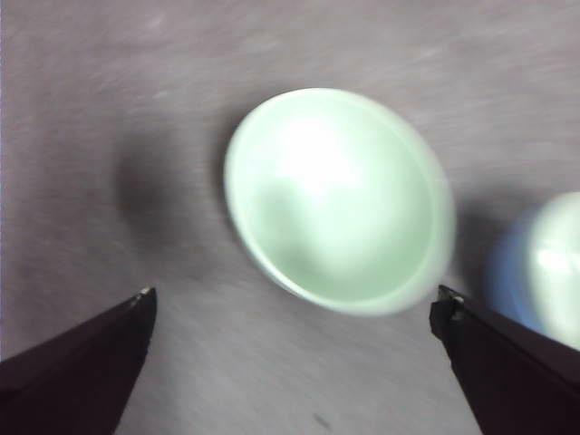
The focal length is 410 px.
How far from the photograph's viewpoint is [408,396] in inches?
10.68

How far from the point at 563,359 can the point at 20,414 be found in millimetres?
107

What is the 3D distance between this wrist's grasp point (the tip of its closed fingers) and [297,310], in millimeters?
140

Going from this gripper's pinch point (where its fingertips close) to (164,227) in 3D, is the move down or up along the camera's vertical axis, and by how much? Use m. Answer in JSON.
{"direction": "up", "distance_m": 0.021}

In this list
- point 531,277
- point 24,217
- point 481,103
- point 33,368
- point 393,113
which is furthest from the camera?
point 481,103

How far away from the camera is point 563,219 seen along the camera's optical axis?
291 mm

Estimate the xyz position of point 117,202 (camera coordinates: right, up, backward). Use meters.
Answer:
(-0.110, 0.010, -0.255)

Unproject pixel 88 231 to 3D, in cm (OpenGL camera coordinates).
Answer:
(-12.3, -0.8, -24.4)

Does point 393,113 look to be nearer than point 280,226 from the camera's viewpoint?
No

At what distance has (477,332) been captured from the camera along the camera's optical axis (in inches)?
4.23

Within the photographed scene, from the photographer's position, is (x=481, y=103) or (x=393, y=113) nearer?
(x=393, y=113)

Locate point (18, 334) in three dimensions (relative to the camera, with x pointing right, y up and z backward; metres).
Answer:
(-0.145, -0.061, -0.216)

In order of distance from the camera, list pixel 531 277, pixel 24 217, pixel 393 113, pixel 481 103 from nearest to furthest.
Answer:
pixel 24 217
pixel 531 277
pixel 393 113
pixel 481 103

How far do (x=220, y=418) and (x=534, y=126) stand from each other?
1.273 feet

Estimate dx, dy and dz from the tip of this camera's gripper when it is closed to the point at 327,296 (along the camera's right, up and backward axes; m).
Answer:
(0.017, -0.016, -0.089)

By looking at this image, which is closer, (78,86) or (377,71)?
(78,86)

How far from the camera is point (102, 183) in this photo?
0.256m

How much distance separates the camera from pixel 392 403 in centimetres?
26.6

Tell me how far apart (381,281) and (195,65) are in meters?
0.206

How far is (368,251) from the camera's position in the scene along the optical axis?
283 mm

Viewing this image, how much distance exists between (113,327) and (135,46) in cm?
25.5

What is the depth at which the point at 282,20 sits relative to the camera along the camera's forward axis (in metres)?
0.352

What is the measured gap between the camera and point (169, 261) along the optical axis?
253 mm

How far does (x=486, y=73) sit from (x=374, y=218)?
23.5 cm

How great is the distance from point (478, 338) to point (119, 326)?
93 millimetres

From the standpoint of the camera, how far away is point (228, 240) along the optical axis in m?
0.270

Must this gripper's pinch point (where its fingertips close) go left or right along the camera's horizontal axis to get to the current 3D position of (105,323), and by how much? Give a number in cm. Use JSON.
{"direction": "left", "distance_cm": 4.8}
